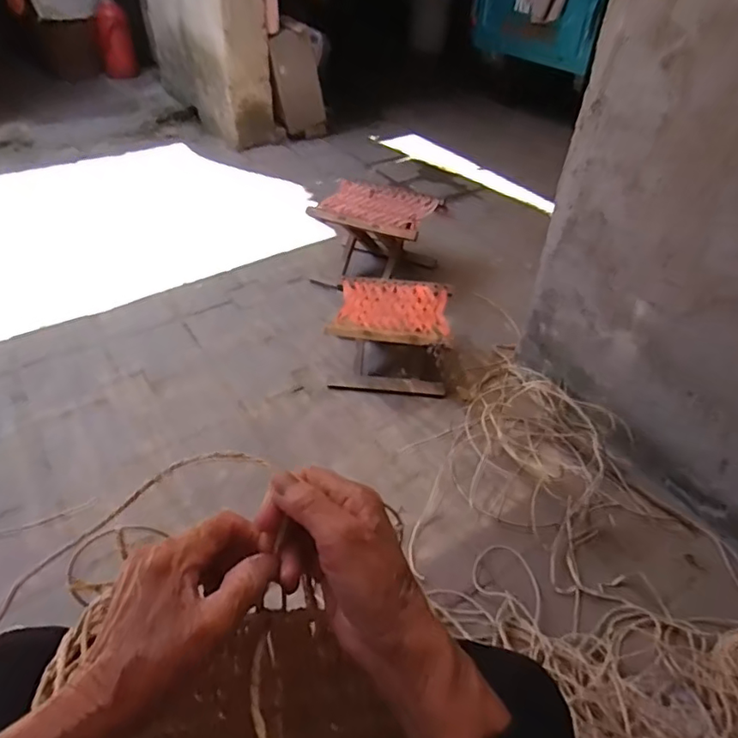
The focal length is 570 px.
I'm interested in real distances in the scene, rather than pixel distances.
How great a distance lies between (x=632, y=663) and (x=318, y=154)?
2.327 meters

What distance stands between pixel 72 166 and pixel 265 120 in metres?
0.850

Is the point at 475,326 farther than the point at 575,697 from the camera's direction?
Yes

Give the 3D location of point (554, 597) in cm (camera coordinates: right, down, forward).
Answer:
(33.3, 41.0, 101.9)

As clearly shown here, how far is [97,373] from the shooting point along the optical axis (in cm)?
137.9

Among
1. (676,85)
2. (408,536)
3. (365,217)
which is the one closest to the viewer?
(676,85)

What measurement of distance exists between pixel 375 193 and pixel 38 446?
112.0 centimetres

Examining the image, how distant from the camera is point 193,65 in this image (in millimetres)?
2508

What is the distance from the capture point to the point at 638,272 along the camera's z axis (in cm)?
107.9

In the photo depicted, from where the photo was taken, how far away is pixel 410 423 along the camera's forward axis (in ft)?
4.392

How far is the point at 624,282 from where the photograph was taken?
111.5 cm

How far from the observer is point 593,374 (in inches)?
49.82

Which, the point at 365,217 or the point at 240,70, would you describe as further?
the point at 240,70

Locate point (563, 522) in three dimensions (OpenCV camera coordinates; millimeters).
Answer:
(378, 298, 1108)

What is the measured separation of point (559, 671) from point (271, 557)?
2.502 feet

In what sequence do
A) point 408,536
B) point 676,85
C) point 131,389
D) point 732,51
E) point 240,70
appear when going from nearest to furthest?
point 732,51 < point 676,85 < point 408,536 < point 131,389 < point 240,70

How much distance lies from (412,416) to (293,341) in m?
0.390

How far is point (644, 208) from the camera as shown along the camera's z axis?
3.364 ft

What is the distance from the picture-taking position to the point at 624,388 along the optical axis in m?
1.201

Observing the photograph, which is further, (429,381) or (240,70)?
(240,70)

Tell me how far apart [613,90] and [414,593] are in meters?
0.984

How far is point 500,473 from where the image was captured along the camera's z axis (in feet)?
3.857

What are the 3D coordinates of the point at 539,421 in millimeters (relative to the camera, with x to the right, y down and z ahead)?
(403, 125, 1345)
